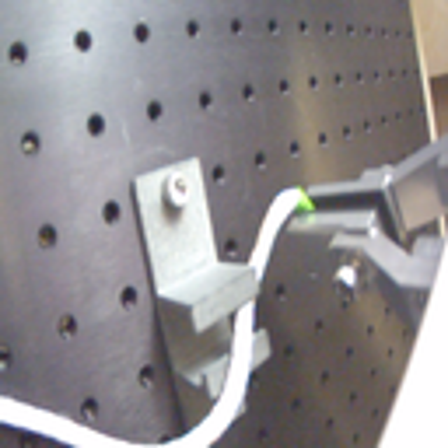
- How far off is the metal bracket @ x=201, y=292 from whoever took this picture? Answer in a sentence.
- The distance from the camera to the metal bracket @ x=201, y=292 is 0.123 metres.
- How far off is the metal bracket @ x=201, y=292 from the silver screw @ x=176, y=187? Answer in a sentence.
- The metal bracket @ x=201, y=292 lies at a distance from the silver screw @ x=176, y=187 of about 0.033 metres.
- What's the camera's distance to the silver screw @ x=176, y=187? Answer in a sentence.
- Measured from the camera, the silver screw @ x=176, y=187 is 0.138 metres away.
